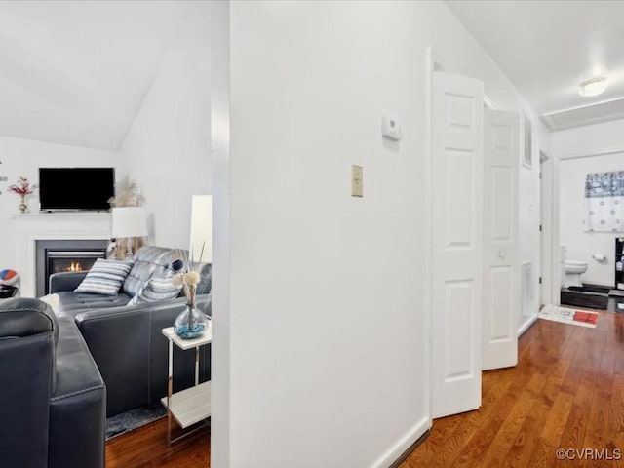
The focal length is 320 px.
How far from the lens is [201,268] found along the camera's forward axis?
228 cm

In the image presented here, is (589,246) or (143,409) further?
(589,246)

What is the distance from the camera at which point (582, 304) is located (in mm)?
4516

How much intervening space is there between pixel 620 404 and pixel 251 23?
115 inches

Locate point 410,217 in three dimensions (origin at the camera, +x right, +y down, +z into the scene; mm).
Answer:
(508, -83, 1652)

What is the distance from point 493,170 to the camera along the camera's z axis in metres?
2.52

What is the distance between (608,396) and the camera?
6.98 ft

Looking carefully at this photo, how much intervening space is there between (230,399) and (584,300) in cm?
568

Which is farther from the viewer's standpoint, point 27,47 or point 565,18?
point 27,47

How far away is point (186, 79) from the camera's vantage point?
327cm

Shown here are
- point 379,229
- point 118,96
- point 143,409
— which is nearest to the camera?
point 379,229

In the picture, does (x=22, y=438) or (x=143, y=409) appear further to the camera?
(x=143, y=409)

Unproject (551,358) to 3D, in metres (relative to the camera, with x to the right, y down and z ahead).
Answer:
(2.06, 1.07, 2.77)

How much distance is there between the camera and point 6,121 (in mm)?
4098

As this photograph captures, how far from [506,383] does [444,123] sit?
191cm

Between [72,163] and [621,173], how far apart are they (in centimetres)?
890

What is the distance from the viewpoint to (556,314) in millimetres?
4023

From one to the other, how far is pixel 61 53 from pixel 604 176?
27.1ft

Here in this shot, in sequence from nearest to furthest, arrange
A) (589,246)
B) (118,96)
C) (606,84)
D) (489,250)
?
(489,250)
(606,84)
(118,96)
(589,246)

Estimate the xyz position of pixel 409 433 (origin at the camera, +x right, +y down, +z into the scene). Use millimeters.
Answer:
(497, 1011, 1632)

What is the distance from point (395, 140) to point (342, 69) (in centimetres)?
44

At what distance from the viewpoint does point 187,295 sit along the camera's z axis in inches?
66.5

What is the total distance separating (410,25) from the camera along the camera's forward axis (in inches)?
64.8
